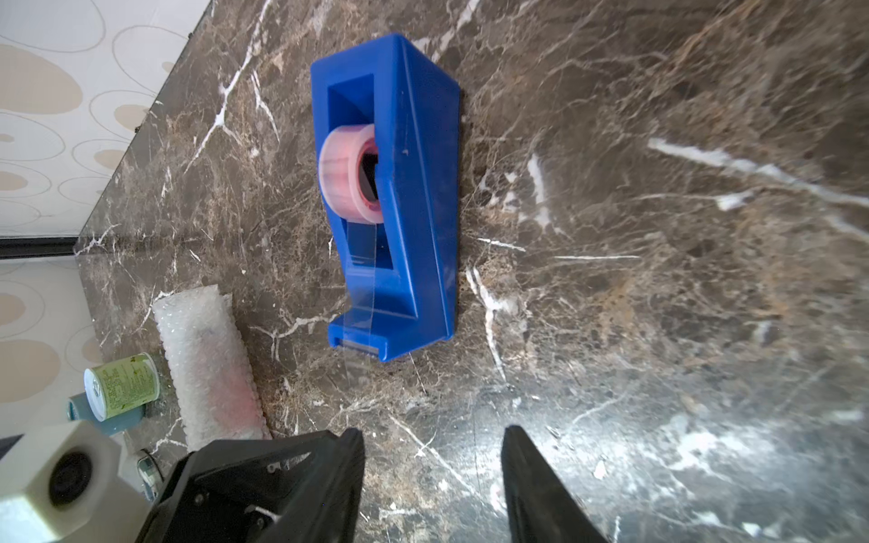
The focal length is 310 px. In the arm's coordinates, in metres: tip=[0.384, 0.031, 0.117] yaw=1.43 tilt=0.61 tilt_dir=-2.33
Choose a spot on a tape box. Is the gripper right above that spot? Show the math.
Tape box: at (419, 225)
Spot straight below the gripper: (521, 338)
Error right in the image ≈ -0.043 m
Error up in the image ≈ 0.064 m
Image right, in the arm's axes = (cos(yaw), sin(yaw)) = (cos(1.43), sin(1.43)) = (0.140, 0.990)
Image up, in the arm's axes = (-sin(yaw), cos(yaw)) = (-0.990, 0.140)
Move = error right * image right + error up * image up = -0.043 * (0.140, 0.990) + 0.064 * (-0.990, 0.140) = (-0.069, -0.034) m
New position = tip + move = (0.384, 0.031) + (-0.069, -0.034) = (0.315, -0.003) m
Length of the move = sqrt((-0.069)^2 + (-0.034)^2) = 0.077 m
Lined up (within 0.02 m)? 0.077 >= 0.02, so no
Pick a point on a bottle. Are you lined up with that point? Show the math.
Bottle: at (231, 391)
Spot straight below the gripper: (521, 338)
Error right in the image ≈ -0.282 m
Error up in the image ≈ -0.093 m
Image right, in the arm's axes = (cos(yaw), sin(yaw)) = (cos(1.43), sin(1.43)) = (0.140, 0.990)
Image up, in the arm's axes = (-sin(yaw), cos(yaw)) = (-0.990, 0.140)
Move = error right * image right + error up * image up = -0.282 * (0.140, 0.990) + (-0.093) * (-0.990, 0.140) = (0.053, -0.292) m
New position = tip + move = (0.384, 0.031) + (0.053, -0.292) = (0.437, -0.261) m
Length of the move = sqrt(0.053^2 + (-0.292)^2) = 0.297 m
Lined up (within 0.02 m)? 0.297 >= 0.02, so no
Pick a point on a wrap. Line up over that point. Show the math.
Wrap: at (187, 320)
Spot straight below the gripper: (521, 338)
Error right in the image ≈ -0.317 m
Error up in the image ≈ -0.025 m (measured parallel to the ground, though from here the point appears above the landing spot)
Image right, in the arm's axes = (cos(yaw), sin(yaw)) = (cos(1.43), sin(1.43)) = (0.140, 0.990)
Image up, in the arm's axes = (-sin(yaw), cos(yaw)) = (-0.990, 0.140)
Move = error right * image right + error up * image up = -0.317 * (0.140, 0.990) + (-0.025) * (-0.990, 0.140) = (-0.020, -0.317) m
New position = tip + move = (0.384, 0.031) + (-0.020, -0.317) = (0.364, -0.286) m
Length of the move = sqrt((-0.020)^2 + (-0.317)^2) = 0.318 m
Lined up before the move (within 0.02 m)? 0.318 >= 0.02, so no
